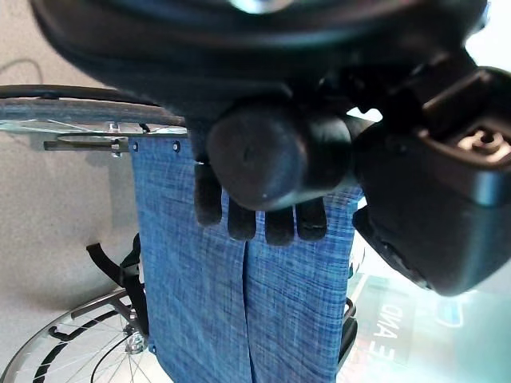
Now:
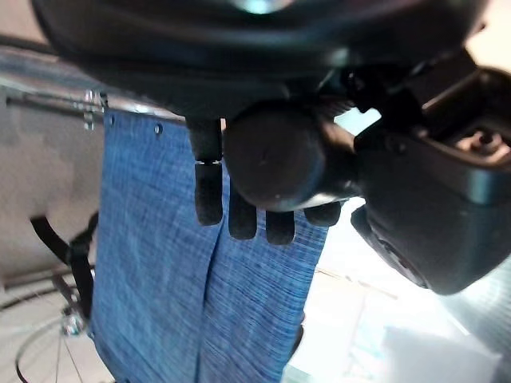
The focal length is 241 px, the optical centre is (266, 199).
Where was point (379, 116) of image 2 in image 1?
on the gripper
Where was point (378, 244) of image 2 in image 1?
on the gripper
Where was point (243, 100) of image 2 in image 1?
on the gripper
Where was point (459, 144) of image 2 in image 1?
on the gripper
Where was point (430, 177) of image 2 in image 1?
on the gripper
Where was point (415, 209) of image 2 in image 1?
on the gripper
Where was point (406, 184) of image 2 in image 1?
on the gripper
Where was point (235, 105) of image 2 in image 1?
on the gripper
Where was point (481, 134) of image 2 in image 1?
on the gripper
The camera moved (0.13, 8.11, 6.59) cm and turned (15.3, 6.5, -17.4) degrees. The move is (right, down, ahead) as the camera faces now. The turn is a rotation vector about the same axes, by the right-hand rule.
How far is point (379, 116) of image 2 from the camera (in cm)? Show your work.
Match in image 1: it moves with the camera, so can't triangulate
Depth ~ 6.3 cm
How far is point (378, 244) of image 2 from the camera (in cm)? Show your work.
Match in image 1: it moves with the camera, so can't triangulate
Depth ~ 8.0 cm
